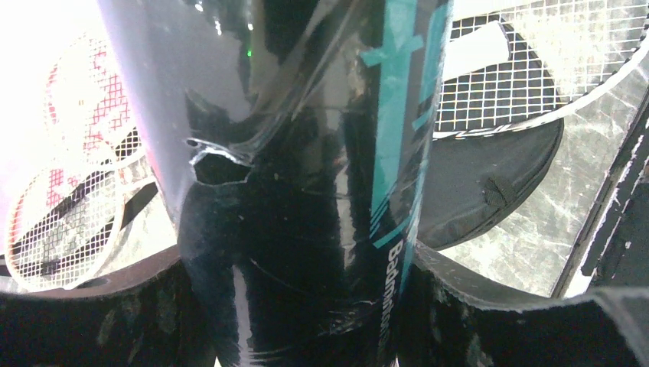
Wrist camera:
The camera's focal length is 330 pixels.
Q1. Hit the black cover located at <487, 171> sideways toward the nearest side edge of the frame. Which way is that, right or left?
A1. right

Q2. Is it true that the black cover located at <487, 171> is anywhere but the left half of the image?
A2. yes

